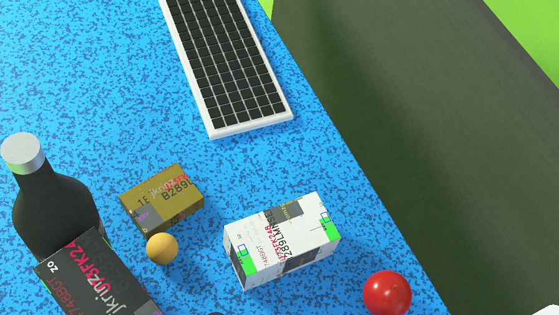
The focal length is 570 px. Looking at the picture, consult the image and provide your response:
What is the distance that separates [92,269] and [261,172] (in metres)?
0.343

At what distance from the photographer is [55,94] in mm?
841

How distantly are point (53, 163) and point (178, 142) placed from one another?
0.566 feet

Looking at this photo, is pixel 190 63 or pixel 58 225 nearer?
pixel 58 225

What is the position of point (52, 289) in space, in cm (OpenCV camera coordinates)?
(-19.9, 11.5, 49.8)

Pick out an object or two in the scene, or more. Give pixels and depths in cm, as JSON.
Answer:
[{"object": "keyboard", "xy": [225, 66], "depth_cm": 88.1}, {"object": "box", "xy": [280, 240], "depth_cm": 69.8}, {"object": "bottle", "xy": [47, 199], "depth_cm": 50.4}]

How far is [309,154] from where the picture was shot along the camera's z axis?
0.837m

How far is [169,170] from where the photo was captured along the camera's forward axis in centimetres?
76.6

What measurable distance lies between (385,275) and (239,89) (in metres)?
0.353

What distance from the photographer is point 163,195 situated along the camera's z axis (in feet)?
2.450

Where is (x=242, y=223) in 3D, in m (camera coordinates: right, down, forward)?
(-0.046, 0.081, 0.703)

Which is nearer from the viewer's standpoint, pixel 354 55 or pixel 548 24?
pixel 354 55

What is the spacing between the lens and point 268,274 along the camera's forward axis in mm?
706

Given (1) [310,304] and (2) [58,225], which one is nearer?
(2) [58,225]

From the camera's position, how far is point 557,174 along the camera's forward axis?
0.847m

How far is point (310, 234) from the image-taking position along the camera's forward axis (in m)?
0.706

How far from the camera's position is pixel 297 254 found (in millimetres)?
691

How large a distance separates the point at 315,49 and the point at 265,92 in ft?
2.034
